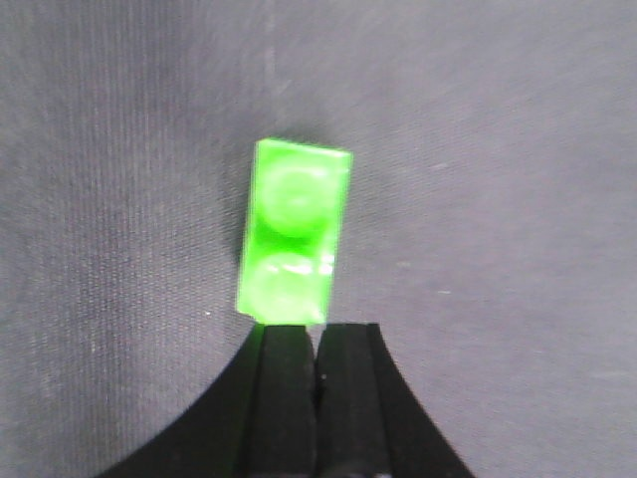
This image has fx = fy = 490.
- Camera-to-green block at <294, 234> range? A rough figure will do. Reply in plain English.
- The depth of the green block at <294, 234> is 15 cm.
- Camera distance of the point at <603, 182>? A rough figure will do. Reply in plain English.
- The image puts the point at <603, 182> at a depth of 19 cm.
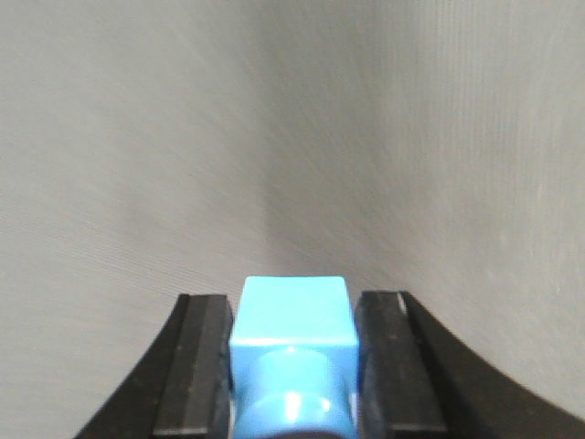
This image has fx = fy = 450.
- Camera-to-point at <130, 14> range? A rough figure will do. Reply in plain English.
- The depth of the point at <130, 14> is 21 cm.
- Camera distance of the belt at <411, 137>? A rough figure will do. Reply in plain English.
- The image puts the belt at <411, 137> at a depth of 20 cm.
